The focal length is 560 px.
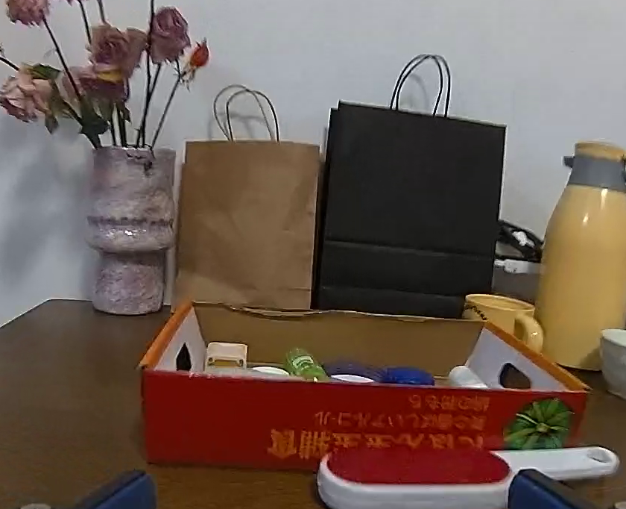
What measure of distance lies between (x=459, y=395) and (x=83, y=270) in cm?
70.8

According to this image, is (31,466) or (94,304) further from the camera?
(94,304)

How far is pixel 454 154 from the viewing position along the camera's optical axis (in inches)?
30.66

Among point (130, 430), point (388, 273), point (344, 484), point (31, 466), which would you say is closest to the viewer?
point (344, 484)

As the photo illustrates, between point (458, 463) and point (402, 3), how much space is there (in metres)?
0.76

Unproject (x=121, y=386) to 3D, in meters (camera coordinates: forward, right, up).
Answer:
(0.500, -0.184, -0.122)

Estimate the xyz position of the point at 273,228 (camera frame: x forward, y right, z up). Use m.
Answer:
(0.813, -0.058, 0.039)

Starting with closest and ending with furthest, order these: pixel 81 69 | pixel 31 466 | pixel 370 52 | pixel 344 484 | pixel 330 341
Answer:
pixel 344 484 → pixel 31 466 → pixel 330 341 → pixel 81 69 → pixel 370 52

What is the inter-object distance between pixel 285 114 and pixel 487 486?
2.228 ft

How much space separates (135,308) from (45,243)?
0.772 feet

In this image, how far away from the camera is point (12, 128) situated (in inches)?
33.10

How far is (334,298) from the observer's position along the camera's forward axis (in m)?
0.79

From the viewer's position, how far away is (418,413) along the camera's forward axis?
0.36 m

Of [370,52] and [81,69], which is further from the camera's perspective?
[370,52]

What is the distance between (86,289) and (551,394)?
0.75 meters

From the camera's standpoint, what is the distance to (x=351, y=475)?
1.046ft

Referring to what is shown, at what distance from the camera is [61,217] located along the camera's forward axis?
864 millimetres

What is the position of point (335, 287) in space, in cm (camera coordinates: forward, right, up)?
(78.8, 3.2, -4.7)

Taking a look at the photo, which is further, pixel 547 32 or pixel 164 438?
pixel 547 32

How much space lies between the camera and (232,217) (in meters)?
0.82

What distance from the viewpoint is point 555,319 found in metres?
0.70

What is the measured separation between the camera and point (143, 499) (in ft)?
0.40

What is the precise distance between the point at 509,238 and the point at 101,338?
0.60m
